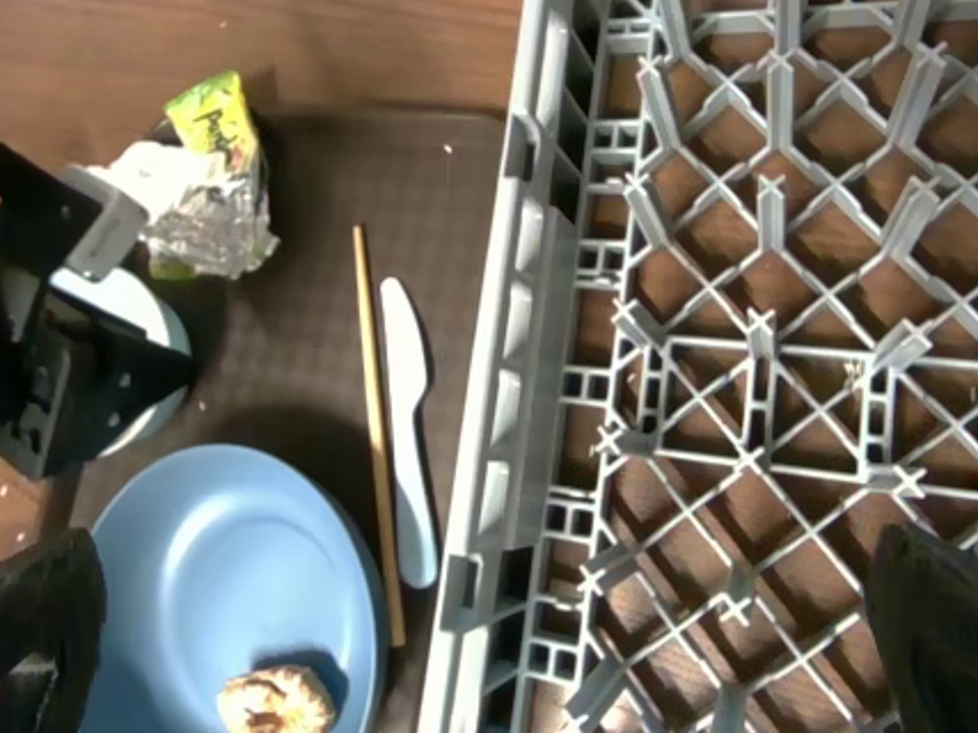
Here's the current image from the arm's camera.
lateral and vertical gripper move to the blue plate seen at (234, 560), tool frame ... Left 15 cm and down 24 cm
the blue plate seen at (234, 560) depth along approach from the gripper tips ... 27 cm
